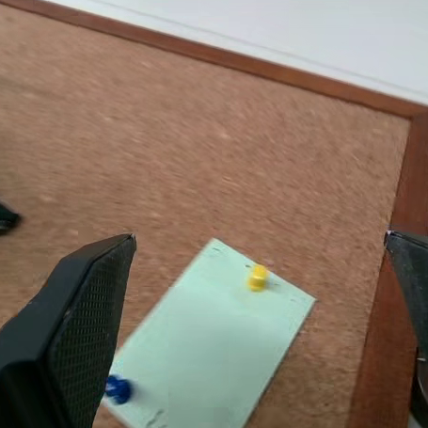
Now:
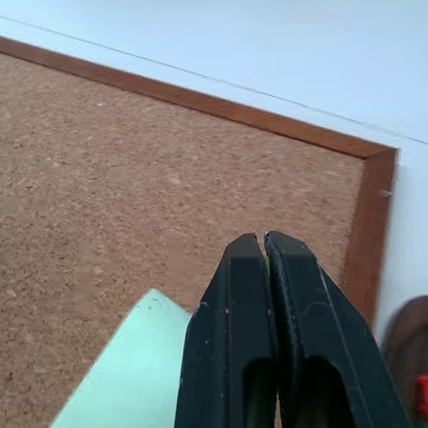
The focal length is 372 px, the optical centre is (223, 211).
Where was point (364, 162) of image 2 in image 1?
[409, 122]
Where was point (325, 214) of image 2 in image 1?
[372, 169]
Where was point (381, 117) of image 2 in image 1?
[423, 82]
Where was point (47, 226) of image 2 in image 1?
[102, 173]
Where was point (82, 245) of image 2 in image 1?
[137, 191]
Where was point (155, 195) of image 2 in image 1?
[205, 148]
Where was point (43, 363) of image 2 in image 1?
hidden
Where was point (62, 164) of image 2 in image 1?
[113, 118]
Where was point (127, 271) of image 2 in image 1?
[182, 215]
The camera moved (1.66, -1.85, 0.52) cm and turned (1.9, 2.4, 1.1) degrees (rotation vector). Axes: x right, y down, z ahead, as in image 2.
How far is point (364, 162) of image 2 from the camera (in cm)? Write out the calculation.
In image 1: (409, 122)
Lens distortion: small
Without the rotation = (409, 122) rotated by (-1.9, -2.4, -1.1) degrees = (387, 133)
Shift in y = 133 - 162 = -29 px
Pixels from centre = 133 - 211 = -78 px
Depth = (focal length · move down - pixels from centre · move ahead) / shift = (372 · (-1.85) - (-78) · 0.52) / (-29) = (-688.2 - (-40.56)) / (-29) = -647.64 / (-29) = 22.3 cm
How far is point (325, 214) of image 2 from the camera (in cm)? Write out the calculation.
In image 1: (372, 169)
Lens distortion: small
Without the rotation = (372, 169) rotated by (-1.9, -2.4, -1.1) degrees = (353, 179)
Shift in y = 179 - 214 = -35 px
Pixels from centre = 179 - 211 = -32 px
Depth = (focal length · move down - pixels from centre · move ahead) / shift = (372 · (-1.85) - (-32) · 0.52) / (-35) = (-688.2 - (-16.64)) / (-35) = -671.56 / (-35) = 19.2 cm
